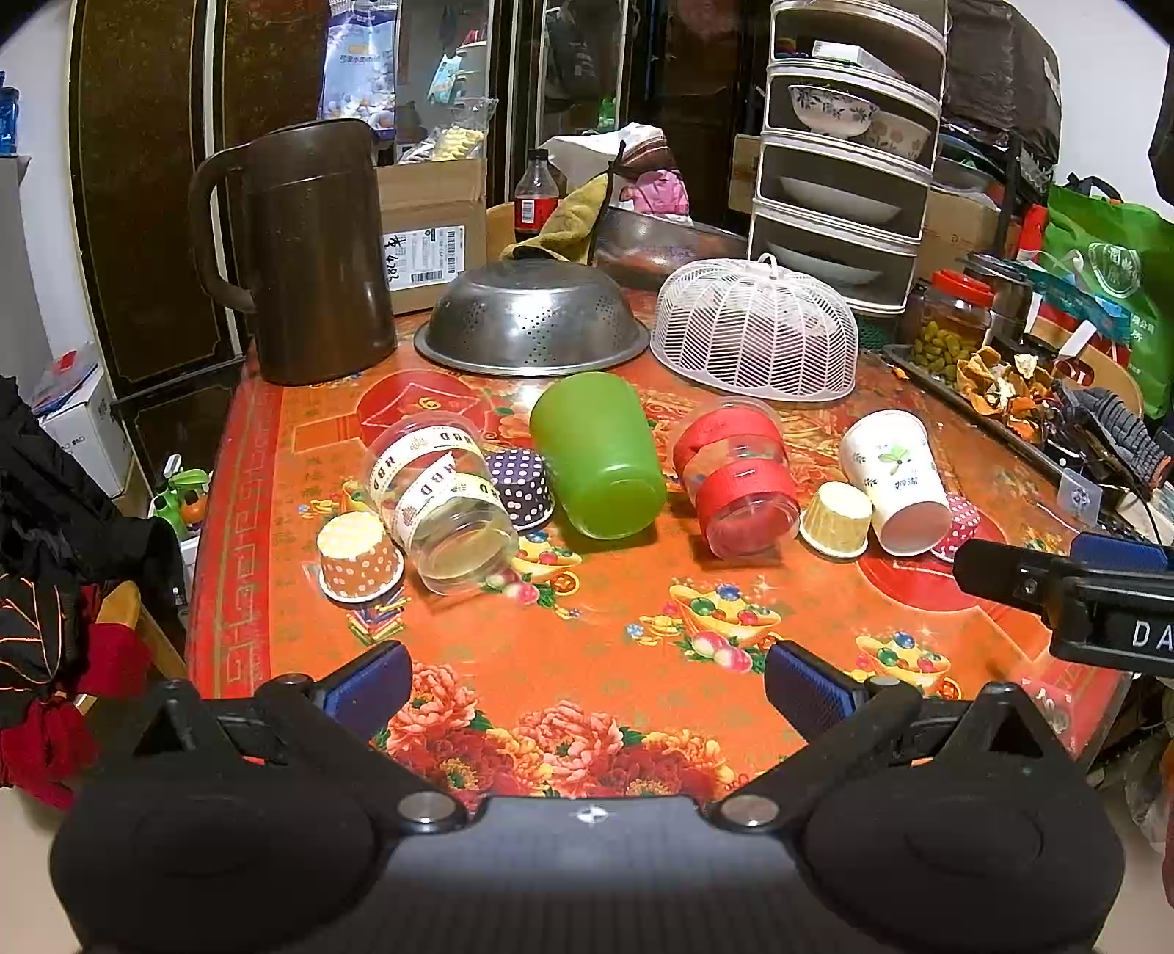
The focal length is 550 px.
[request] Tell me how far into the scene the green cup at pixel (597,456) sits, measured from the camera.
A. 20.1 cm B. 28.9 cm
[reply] B
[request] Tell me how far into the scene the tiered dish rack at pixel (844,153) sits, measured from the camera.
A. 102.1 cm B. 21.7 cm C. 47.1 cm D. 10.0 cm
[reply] C
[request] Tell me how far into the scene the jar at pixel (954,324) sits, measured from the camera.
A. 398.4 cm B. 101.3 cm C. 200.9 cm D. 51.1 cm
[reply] D
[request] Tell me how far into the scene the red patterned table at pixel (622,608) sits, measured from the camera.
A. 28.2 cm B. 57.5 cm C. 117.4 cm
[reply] A
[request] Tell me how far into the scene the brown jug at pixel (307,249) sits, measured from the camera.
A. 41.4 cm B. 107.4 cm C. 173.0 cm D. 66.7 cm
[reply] A
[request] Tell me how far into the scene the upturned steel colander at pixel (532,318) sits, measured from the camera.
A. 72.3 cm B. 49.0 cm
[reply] B
